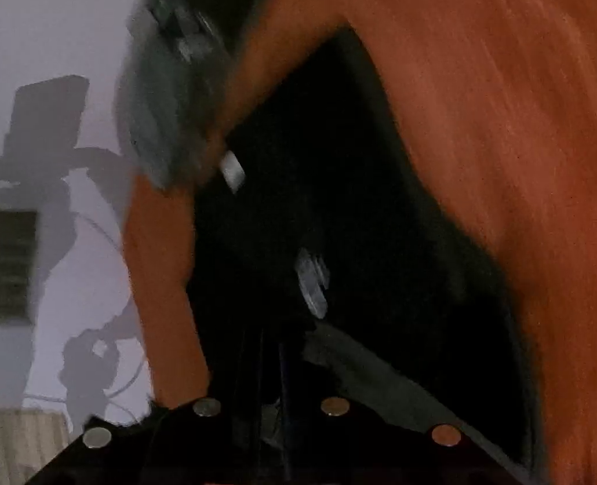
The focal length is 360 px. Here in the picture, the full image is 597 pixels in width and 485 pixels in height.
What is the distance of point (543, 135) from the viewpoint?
160mm

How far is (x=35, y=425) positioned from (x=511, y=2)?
157.8 centimetres

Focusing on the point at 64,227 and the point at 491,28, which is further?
the point at 64,227

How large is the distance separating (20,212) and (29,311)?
0.530 meters

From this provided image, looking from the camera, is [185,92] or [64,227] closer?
[185,92]

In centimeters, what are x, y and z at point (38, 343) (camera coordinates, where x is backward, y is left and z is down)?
(-109.6, 101.7, 40.6)

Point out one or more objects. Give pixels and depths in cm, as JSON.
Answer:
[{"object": "black garment", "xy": [358, 227], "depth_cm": 29.0}]

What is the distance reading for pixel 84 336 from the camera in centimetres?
116.9

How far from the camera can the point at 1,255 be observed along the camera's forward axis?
3.938 ft

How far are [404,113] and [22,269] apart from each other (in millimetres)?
1623

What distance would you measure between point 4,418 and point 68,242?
32.80 inches

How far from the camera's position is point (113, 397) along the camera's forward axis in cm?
108.8

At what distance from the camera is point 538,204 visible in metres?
0.168

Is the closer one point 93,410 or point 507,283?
point 507,283

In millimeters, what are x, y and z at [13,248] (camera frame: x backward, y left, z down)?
(-1246, 1288, 29)

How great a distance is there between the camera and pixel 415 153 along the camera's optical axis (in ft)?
0.789

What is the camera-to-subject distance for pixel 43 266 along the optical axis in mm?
1266

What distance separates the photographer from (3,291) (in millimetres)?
1131
